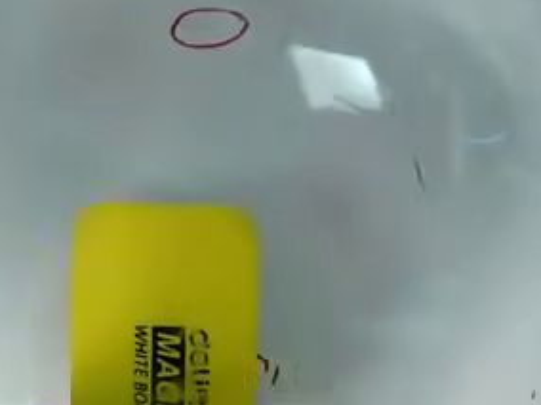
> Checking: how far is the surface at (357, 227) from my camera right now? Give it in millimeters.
161 millimeters
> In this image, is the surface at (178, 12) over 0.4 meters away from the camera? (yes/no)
no
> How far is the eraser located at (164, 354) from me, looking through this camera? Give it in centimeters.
8.6 centimeters
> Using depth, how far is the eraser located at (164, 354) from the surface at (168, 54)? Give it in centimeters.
12.4 centimeters
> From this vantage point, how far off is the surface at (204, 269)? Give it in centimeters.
9.5 centimeters
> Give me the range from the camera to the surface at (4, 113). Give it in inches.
5.2 inches
